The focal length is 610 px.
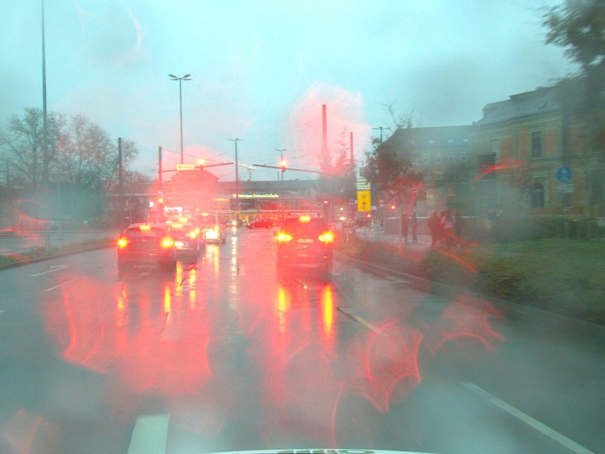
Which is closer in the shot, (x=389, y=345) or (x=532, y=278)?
(x=532, y=278)

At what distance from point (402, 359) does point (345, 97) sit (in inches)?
435

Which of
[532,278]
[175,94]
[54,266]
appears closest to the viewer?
[532,278]

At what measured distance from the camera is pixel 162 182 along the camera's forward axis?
50.5 metres

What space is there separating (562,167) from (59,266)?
59.2 feet

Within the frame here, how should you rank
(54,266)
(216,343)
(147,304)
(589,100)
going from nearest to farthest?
(216,343)
(589,100)
(147,304)
(54,266)

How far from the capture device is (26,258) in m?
24.1

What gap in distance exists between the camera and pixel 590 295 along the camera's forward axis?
31.4ft

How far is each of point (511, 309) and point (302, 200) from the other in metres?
16.6

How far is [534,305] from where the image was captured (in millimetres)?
10789

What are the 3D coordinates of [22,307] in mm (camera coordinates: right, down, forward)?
(-5126, 1404, 11105)

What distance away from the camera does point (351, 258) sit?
2695 cm

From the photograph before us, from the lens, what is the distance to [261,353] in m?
7.18

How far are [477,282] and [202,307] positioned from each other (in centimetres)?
3986

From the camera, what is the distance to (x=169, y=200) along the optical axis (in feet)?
166

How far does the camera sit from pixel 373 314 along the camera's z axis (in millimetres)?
26960

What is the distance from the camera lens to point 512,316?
1171cm

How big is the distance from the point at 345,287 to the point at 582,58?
18924 millimetres

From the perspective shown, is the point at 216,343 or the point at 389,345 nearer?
the point at 216,343

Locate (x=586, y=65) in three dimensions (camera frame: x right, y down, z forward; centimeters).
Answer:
(469, -255, 1015)

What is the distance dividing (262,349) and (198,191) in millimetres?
44328

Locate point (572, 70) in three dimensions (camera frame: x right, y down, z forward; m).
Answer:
(4.12, -2.28, 9.35)

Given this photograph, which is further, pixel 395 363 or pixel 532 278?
pixel 395 363
